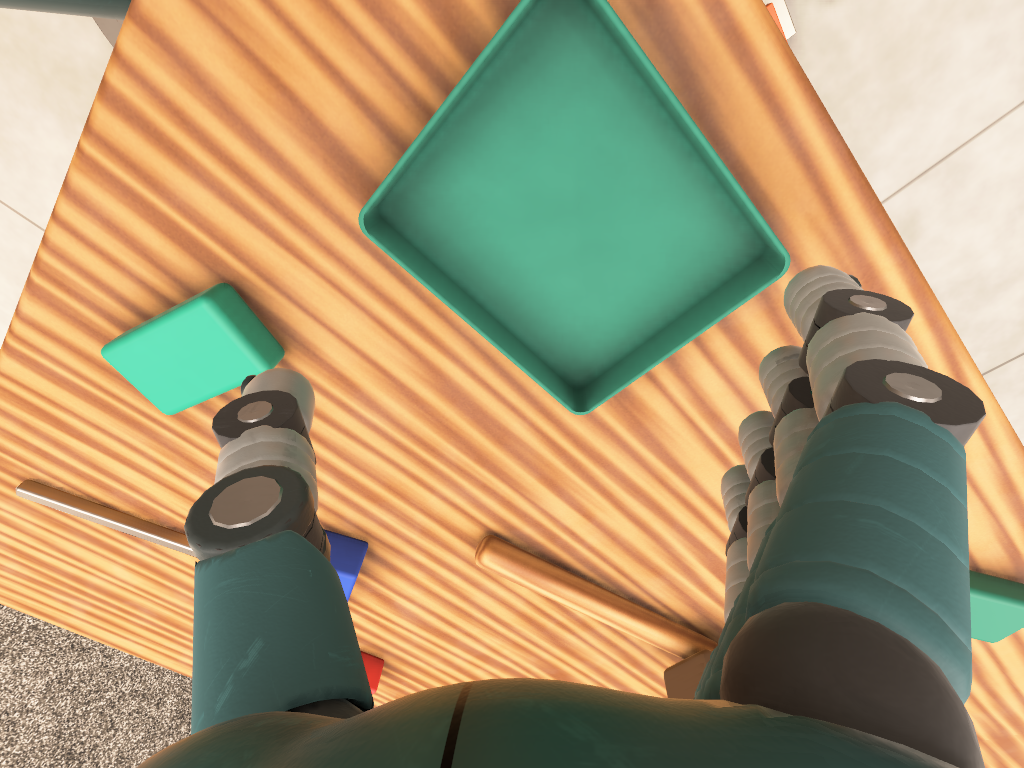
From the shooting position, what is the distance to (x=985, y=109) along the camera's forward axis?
0.894 m

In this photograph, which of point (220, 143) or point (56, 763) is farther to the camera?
point (56, 763)

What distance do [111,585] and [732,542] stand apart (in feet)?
2.144

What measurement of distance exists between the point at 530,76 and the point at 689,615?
1.642 feet

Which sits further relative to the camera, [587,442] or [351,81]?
[587,442]

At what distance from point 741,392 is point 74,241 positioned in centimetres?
44.7

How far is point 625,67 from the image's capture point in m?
0.226

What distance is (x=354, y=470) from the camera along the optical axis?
0.396m

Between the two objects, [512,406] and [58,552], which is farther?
[58,552]

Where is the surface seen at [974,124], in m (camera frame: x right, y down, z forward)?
(0.891, -0.500, 0.909)

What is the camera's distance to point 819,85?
2.911 ft

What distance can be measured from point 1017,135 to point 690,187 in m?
1.165

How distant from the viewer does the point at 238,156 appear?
0.859ft

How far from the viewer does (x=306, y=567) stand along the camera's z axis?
0.085 m

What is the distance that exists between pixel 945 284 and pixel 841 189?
1174 mm

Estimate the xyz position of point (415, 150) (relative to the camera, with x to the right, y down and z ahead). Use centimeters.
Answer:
(-4.6, -11.2, 22.6)

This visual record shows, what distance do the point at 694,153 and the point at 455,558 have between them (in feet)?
1.273

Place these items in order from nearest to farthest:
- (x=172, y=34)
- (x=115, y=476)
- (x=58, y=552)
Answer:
1. (x=172, y=34)
2. (x=115, y=476)
3. (x=58, y=552)

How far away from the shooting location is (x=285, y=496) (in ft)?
0.316

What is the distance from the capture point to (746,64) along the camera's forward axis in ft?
0.742

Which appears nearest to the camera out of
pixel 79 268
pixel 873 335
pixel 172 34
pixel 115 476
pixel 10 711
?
pixel 873 335

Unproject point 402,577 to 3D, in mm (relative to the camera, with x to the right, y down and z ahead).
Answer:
(-111, 197, 480)

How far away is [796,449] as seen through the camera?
9.9 cm
